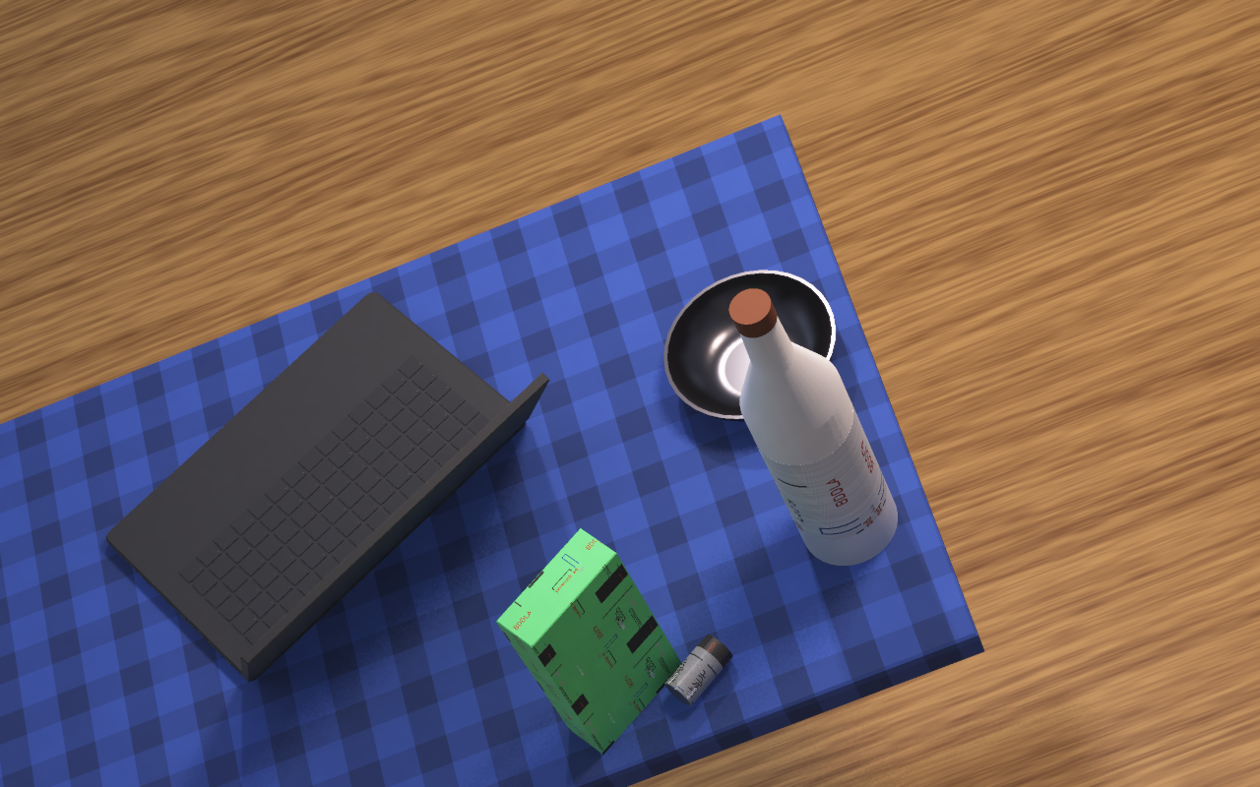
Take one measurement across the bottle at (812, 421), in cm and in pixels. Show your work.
Physical span ~ 7.5 cm
Edges: (758, 447), (852, 403)
Span in pixels = sqrt((852 - 758)**2 + (447 - 403)**2) = 104 px
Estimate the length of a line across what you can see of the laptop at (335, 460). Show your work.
Physical span ~ 31.0 cm
Edges: (176, 611), (450, 352)
Span in pixels = sqrt((450 - 176)**2 + (611 - 352)**2) = 377 px
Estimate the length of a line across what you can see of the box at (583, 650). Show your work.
Physical span ~ 10.3 cm
Edges: (545, 693), (638, 590)
Span in pixels = sqrt((638 - 545)**2 + (693 - 590)**2) = 139 px
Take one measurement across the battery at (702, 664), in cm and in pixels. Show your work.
Physical span ~ 5.4 cm
Edges: (675, 697), (721, 643)
Span in pixels = sqrt((721 - 675)**2 + (697 - 643)**2) = 71 px
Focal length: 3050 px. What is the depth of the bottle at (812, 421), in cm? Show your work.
Distance = focal length * physical span / span in pixels = 3050 * 7.5 / 104 = 220.0 cm
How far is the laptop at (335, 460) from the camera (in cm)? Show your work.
Distance = focal length * physical span / span in pixels = 3050 * 31.0 / 377 = 250.8 cm
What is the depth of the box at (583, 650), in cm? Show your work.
Distance = focal length * physical span / span in pixels = 3050 * 10.3 / 139 = 226.0 cm
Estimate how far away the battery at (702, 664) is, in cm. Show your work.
Distance = focal length * physical span / span in pixels = 3050 * 5.4 / 71 = 232.0 cm
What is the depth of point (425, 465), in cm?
248.4
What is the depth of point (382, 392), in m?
2.537
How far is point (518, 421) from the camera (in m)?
2.410
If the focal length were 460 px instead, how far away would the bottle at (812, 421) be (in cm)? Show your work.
Distance = focal length * physical span / span in pixels = 460 * 7.5 / 104 = 33.2 cm
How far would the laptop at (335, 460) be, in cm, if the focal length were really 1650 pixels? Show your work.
Distance = focal length * physical span / span in pixels = 1650 * 31.0 / 377 = 135.7 cm
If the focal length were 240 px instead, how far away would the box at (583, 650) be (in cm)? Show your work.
Distance = focal length * physical span / span in pixels = 240 * 10.3 / 139 = 17.8 cm
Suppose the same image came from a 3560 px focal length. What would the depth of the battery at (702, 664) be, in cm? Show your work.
Distance = focal length * physical span / span in pixels = 3560 * 5.4 / 71 = 270.8 cm
